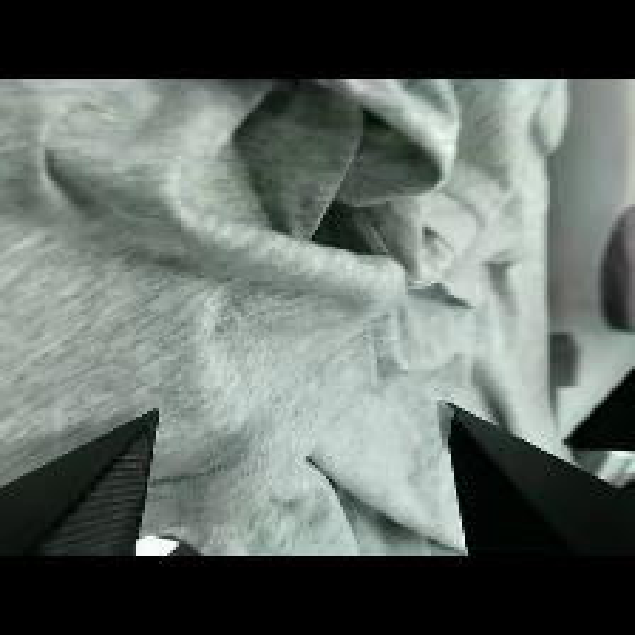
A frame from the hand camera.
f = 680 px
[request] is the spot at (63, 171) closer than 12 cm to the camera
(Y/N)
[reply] N
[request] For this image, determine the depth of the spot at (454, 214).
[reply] about 26.5 cm
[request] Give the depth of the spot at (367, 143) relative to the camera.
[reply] about 18.4 cm
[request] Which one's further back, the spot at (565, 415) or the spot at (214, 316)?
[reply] the spot at (565, 415)
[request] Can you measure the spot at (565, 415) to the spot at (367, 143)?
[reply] about 38.4 cm
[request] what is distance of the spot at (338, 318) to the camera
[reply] about 22.3 cm
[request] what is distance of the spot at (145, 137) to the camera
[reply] about 16.3 cm
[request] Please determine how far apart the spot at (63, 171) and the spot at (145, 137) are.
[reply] about 2.1 cm
